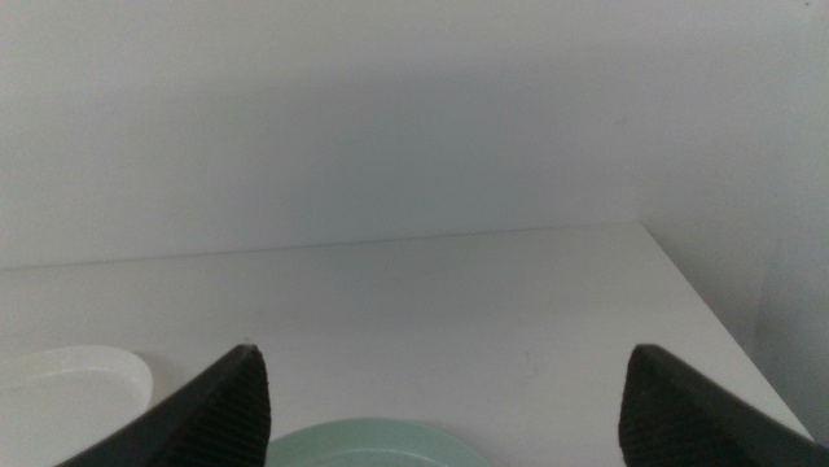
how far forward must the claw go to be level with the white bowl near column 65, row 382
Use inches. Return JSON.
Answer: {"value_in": 11.3}
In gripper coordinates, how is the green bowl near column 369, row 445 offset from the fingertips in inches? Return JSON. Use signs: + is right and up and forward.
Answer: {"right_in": -1.3, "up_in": -6.7, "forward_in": 7.5}
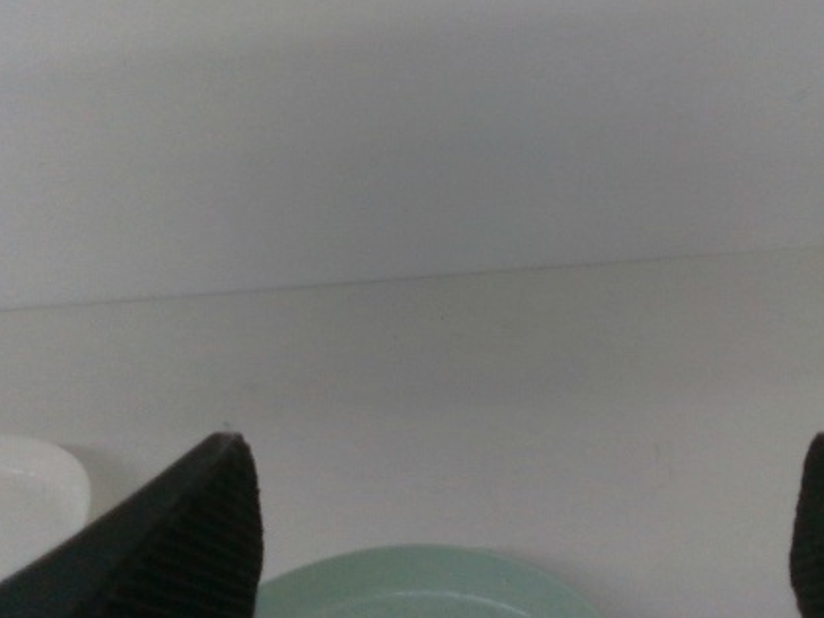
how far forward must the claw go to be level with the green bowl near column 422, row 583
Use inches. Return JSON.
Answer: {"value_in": 7.5}
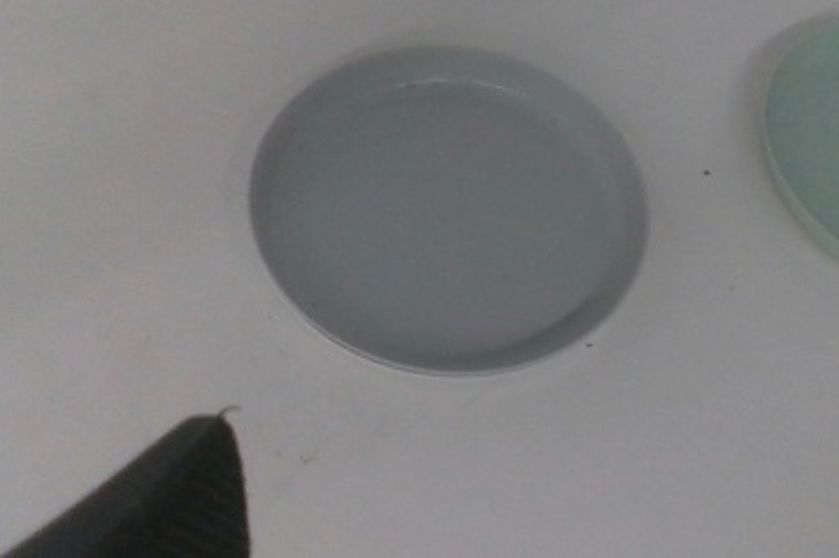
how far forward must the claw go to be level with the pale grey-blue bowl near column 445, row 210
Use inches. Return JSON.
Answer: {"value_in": 14.6}
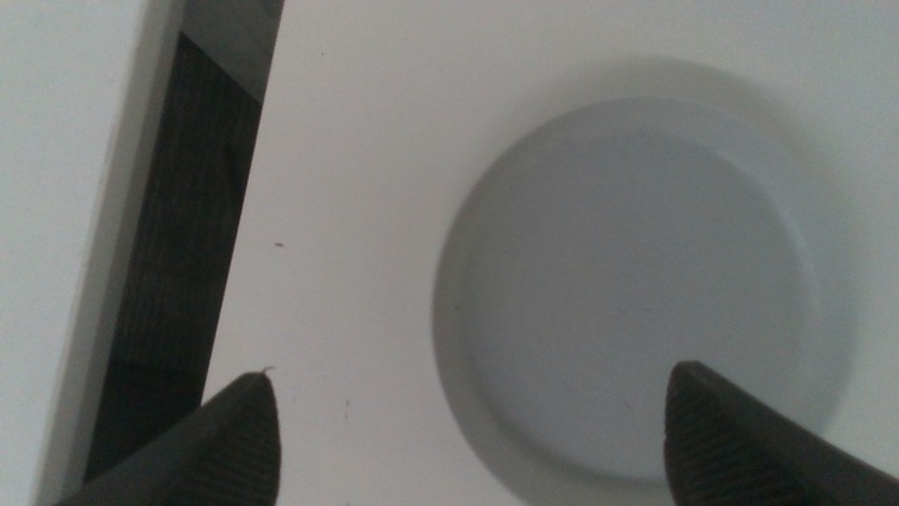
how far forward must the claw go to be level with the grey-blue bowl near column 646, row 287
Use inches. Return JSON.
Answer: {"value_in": 6.4}
